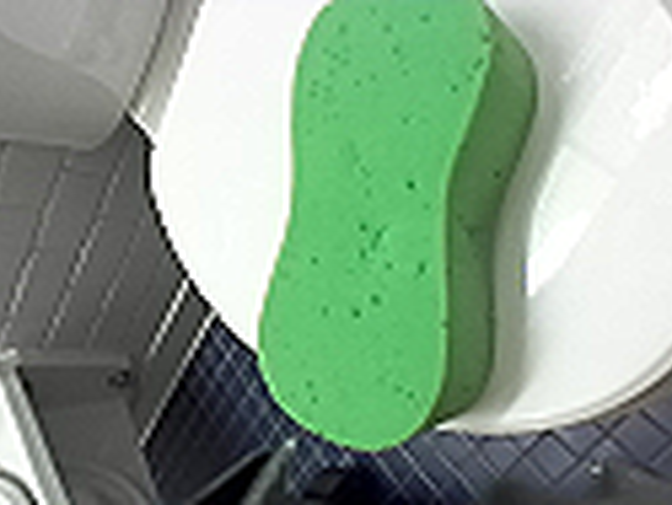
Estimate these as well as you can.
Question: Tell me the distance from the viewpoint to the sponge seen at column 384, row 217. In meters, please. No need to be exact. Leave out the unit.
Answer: 0.22

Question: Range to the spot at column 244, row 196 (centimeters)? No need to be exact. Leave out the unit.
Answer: 38

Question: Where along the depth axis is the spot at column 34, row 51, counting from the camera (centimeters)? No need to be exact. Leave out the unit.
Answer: 48

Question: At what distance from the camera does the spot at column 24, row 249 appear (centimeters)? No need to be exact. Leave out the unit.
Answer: 79

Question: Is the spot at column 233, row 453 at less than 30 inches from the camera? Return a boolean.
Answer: False

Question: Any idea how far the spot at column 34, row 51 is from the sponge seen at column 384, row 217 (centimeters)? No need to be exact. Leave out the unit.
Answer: 45

